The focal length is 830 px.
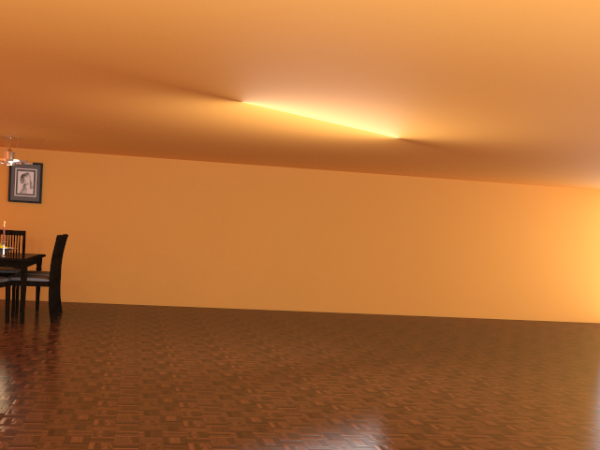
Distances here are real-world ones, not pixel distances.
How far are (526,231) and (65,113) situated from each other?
6451 mm

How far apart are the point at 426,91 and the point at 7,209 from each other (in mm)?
6384

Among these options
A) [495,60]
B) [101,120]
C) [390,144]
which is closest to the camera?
[495,60]

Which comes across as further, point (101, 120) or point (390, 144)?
point (390, 144)

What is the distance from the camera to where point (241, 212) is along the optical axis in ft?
32.3

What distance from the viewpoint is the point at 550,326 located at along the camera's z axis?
9966 mm

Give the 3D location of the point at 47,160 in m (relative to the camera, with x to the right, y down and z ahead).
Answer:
(-2.86, -0.73, 9.42)

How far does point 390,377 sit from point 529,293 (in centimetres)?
547

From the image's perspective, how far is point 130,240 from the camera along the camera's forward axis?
378 inches

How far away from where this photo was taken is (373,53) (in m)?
3.54

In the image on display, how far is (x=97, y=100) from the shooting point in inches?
210

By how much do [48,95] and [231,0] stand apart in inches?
109

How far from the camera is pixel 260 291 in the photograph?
9.89m

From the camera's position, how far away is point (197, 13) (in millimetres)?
3039

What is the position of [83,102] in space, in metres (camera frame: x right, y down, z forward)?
(-1.41, -0.80, 5.46)

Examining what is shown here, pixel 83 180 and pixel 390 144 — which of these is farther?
pixel 83 180

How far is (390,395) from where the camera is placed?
195 inches

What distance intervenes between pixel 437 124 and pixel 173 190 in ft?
15.6

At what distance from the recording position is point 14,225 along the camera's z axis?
9351mm

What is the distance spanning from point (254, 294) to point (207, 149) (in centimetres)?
231

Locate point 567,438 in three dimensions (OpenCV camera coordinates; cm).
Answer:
(134, 106, 410)

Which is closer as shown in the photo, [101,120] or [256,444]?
[256,444]

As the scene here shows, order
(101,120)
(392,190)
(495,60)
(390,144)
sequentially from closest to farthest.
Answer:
1. (495,60)
2. (101,120)
3. (390,144)
4. (392,190)
